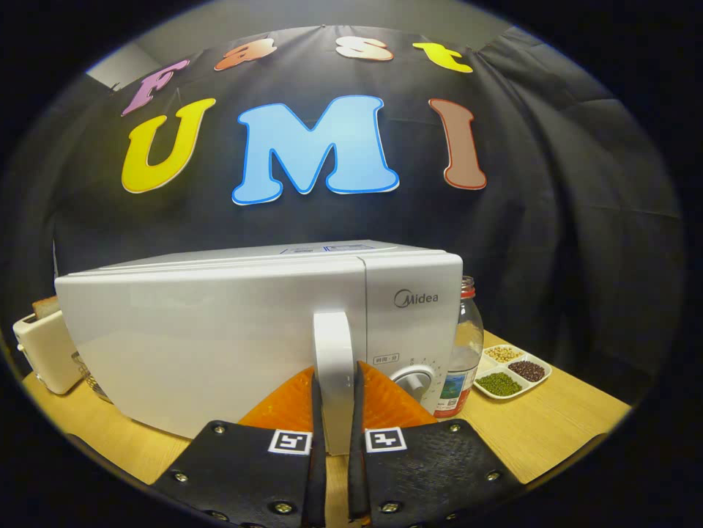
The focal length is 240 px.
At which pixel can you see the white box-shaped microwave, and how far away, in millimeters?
(214, 331), 127 millimeters

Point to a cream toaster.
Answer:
(46, 352)

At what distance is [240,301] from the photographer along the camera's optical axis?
12.8cm

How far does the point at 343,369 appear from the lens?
0.361ft

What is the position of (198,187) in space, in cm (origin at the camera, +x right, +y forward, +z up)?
(-33.3, 42.6, 19.9)

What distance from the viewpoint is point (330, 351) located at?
0.113m

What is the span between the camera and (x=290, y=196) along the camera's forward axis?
44.8 cm

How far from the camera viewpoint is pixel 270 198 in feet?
1.459

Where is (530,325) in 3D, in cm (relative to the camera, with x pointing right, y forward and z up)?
(53.0, 53.9, -19.6)

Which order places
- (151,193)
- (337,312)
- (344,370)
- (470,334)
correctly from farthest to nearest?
(151,193), (470,334), (337,312), (344,370)

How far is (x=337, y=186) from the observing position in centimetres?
44.9

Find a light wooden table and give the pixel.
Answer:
[551, 425]

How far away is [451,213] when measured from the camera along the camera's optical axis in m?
0.501

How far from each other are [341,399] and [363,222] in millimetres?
403

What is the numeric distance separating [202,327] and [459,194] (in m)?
0.557

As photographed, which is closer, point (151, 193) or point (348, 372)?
point (348, 372)

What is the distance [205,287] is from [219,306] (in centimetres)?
1.6

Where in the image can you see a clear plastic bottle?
(463, 352)

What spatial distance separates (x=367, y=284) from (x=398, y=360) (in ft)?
0.221

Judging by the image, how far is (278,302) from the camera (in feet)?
0.432

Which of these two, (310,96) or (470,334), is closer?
(470,334)
